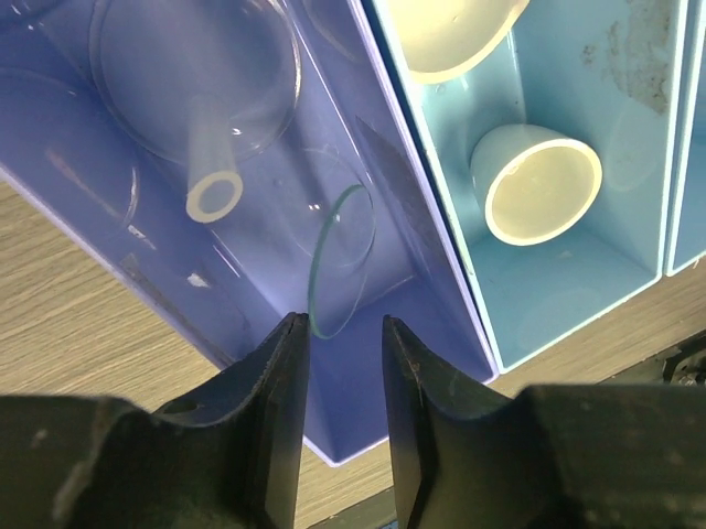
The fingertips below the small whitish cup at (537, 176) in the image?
Yes.

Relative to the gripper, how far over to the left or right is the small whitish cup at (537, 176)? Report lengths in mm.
Right by 74 mm.

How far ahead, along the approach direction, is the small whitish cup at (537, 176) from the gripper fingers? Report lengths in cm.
Around 5.0 cm.

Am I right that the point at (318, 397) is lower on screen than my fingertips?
Yes.

